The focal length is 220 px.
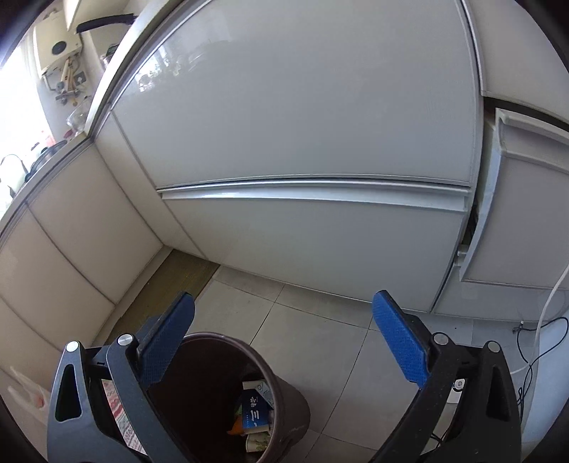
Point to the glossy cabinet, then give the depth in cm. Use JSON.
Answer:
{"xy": [302, 135], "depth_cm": 25.7}

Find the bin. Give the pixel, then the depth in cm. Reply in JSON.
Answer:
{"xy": [284, 402], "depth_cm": 21.4}

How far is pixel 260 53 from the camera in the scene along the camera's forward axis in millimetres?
191

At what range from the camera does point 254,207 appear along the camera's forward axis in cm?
41.0

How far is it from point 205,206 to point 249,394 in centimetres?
45.5

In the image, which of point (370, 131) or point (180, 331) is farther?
point (370, 131)

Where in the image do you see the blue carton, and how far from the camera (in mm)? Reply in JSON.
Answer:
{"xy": [254, 409], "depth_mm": 358}

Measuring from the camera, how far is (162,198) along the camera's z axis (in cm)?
59.3

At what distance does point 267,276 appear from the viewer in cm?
62.3

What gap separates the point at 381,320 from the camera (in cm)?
9.5

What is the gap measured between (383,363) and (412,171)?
0.437 m

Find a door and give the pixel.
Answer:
[512, 213]

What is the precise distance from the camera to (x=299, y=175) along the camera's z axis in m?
0.305

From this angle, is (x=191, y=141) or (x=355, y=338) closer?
(x=191, y=141)

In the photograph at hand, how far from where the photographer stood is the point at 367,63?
0.156m

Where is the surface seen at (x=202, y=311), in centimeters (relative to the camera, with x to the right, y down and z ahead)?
(-29.3, 28.1, 71.5)

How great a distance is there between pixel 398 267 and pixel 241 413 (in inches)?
18.87

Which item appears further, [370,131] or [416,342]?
[370,131]

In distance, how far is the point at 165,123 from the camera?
34.8 cm

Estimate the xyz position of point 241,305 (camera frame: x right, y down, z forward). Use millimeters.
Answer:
(-142, 239, 688)

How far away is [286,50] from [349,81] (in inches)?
3.02
